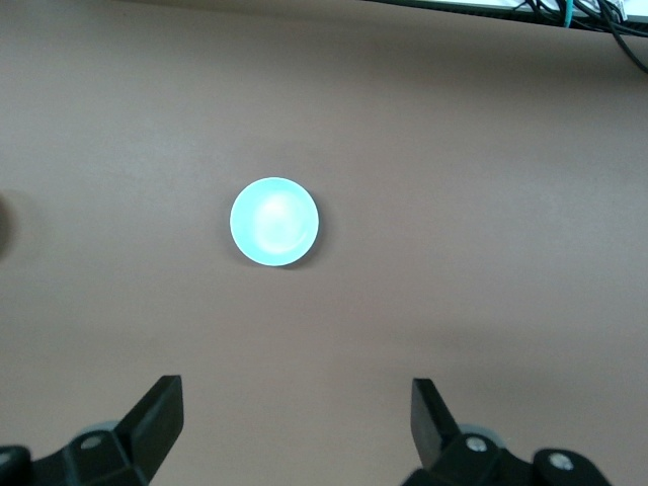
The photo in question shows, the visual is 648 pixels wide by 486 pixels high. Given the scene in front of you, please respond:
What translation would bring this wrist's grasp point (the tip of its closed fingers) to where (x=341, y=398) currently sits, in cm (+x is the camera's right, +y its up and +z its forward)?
(3.3, -17.1, 42.2)

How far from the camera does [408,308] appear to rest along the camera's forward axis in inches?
22.89

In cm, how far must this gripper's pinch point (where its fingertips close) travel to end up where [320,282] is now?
41.7

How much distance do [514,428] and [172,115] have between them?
69.3 cm

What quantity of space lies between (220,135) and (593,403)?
0.688 meters

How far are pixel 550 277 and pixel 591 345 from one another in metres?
0.121

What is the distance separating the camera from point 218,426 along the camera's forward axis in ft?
1.929

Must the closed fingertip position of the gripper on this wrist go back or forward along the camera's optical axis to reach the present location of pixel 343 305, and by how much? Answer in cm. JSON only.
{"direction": "forward", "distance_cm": 41.8}

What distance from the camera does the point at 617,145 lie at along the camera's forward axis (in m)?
0.573

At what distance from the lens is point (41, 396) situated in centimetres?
58.7

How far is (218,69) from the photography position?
57.1 cm

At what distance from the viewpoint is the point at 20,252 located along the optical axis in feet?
1.901

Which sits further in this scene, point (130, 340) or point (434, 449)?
point (130, 340)

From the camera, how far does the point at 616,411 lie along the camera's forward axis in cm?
58.6

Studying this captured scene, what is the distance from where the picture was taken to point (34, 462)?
10.3cm

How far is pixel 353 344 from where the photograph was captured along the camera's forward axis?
58.3 cm

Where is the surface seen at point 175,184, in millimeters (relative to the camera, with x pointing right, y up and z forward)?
(-223, 88, 576)

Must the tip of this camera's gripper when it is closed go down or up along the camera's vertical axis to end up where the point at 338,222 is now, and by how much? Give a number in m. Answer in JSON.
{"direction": "up", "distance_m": 0.093}

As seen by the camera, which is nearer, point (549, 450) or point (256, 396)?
point (549, 450)

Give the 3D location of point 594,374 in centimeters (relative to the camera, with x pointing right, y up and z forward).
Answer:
(40.4, -19.5, 58.4)

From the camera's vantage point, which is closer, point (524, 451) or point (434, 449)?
point (434, 449)

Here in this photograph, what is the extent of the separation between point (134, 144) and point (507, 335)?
2.045 ft

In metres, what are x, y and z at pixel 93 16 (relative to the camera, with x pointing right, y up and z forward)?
(-0.341, 0.334, 0.569)

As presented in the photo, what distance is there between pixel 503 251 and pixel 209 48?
0.527 meters

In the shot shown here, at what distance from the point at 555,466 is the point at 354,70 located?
1.862ft
